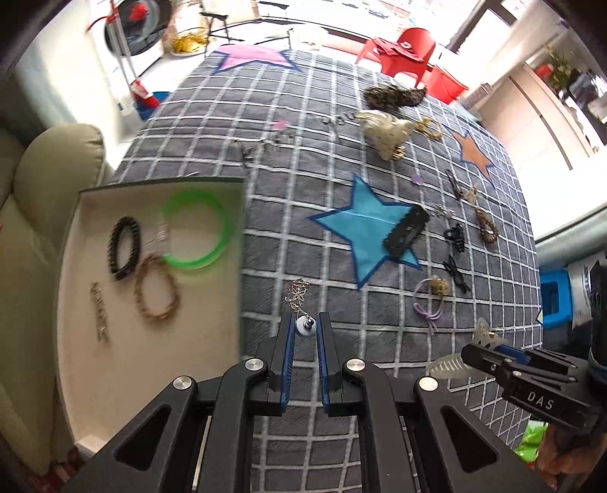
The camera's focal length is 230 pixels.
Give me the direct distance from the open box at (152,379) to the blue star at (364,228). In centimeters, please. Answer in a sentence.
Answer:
Measured point to point, the open box at (152,379) and the blue star at (364,228) are 27.0 cm apart.
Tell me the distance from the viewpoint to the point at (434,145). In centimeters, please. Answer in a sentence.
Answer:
The estimated depth of the point at (434,145) from the camera is 32.7 cm.
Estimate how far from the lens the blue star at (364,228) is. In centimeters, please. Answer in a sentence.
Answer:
The camera is separated from the blue star at (364,228) by 25.0 cm.
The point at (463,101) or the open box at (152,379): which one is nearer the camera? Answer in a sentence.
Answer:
Of the point at (463,101) and the open box at (152,379), the lower depth value goes to the open box at (152,379).
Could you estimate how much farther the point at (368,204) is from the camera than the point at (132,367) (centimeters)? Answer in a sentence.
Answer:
The depth gap between the point at (132,367) and the farther point at (368,204) is 9.8 cm.
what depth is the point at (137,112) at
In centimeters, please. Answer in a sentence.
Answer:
Looking through the camera, the point at (137,112) is about 80.5 cm away.
